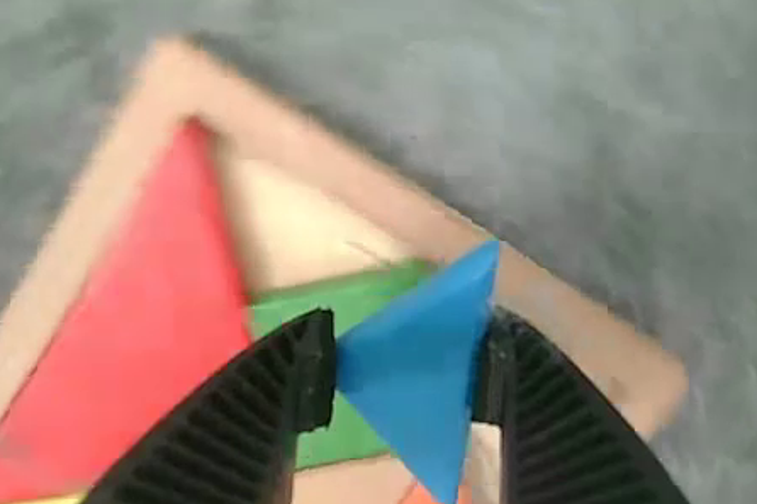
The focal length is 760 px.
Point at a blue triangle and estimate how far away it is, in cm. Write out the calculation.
Location: (418, 369)
Edges: (338, 349), (474, 375)
Apparent size = sqrt((474 - 338)**2 + (375 - 349)**2) = 138 px
Real size ~ 2.3 cm
Depth = focal length * real size / apparent size = 760 * 2.3 / 138 = 12.7 cm
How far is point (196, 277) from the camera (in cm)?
14.9
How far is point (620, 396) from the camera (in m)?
0.162
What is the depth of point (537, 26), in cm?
15.3
